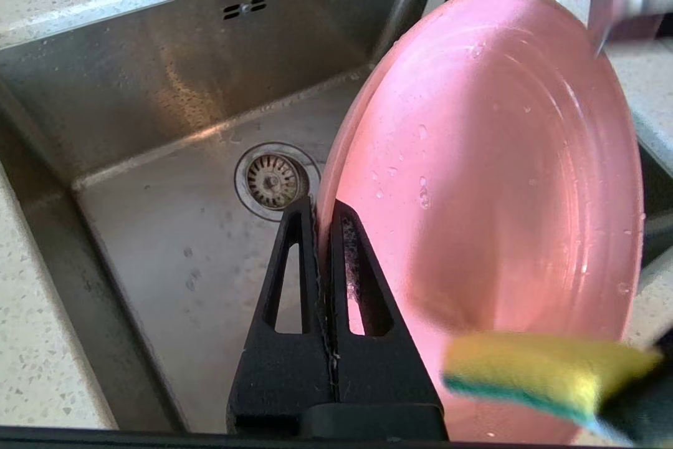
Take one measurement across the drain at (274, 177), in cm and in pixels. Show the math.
Physical span ≈ 11.2 cm
Edge pixels: (240, 200), (308, 155)
Apparent span = √((308 − 240)² + (200 − 155)²) = 82 px
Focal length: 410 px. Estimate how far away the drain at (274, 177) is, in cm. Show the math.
Distance = focal length × physical span ÷ apparent span = 410 × 11.2 ÷ 82 = 56.0 cm
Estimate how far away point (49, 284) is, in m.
0.240
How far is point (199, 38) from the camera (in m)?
0.399
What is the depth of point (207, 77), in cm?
45.0
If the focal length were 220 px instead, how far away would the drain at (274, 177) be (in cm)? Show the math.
Distance = focal length × physical span ÷ apparent span = 220 × 11.2 ÷ 82 = 30.0 cm
